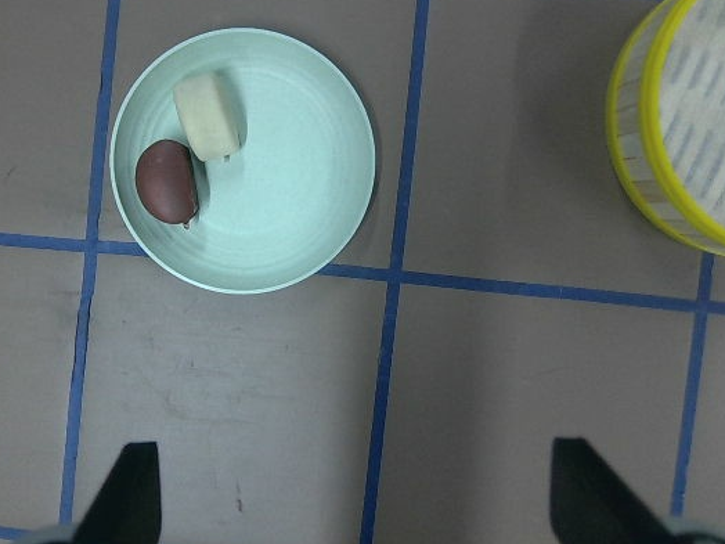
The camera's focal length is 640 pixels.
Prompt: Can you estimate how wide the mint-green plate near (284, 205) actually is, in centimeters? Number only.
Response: 19.9

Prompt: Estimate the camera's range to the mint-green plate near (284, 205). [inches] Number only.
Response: 19.8

